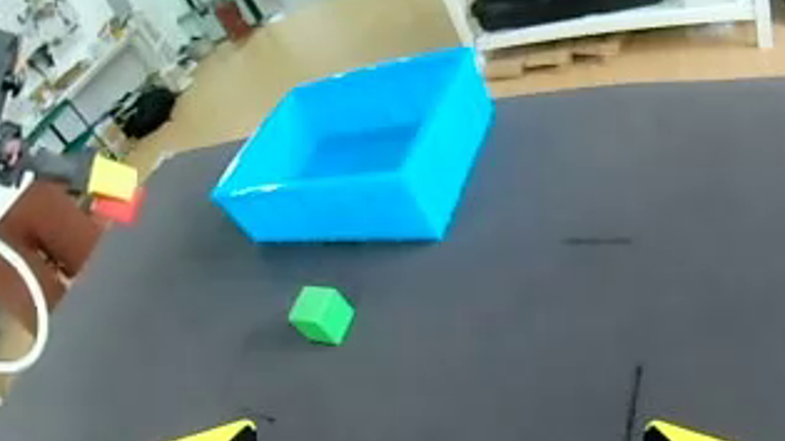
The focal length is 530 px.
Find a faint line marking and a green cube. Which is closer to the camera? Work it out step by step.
Faint line marking: at (634, 412), depth ≈ 26.2 cm
Green cube: at (322, 312), depth ≈ 36.3 cm
Comparison: 26.2 < 36.3
Closer to the camera: faint line marking
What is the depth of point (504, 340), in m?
0.326
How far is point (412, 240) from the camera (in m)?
0.412
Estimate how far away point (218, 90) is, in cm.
322.5
